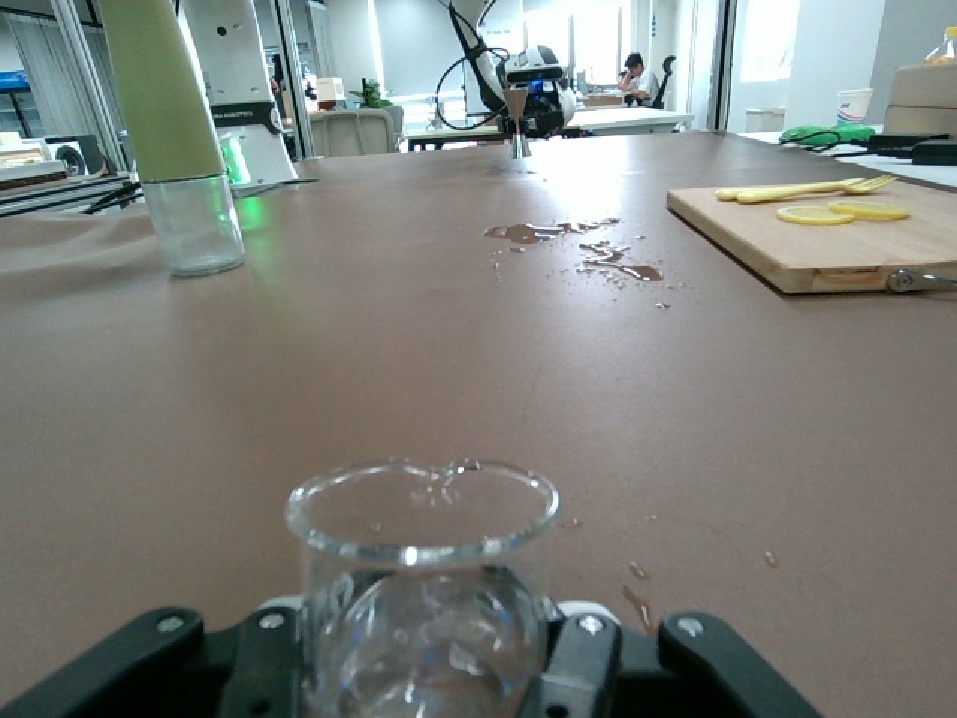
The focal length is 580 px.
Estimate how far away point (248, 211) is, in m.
0.835
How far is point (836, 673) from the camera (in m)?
0.133
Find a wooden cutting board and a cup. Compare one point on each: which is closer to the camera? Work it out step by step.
Wooden cutting board: at (842, 258), depth ≈ 37.1 cm
Cup: at (426, 560), depth ≈ 12.8 cm
Comparison: 12.8 < 37.1
Answer: cup
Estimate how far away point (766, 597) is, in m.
0.154
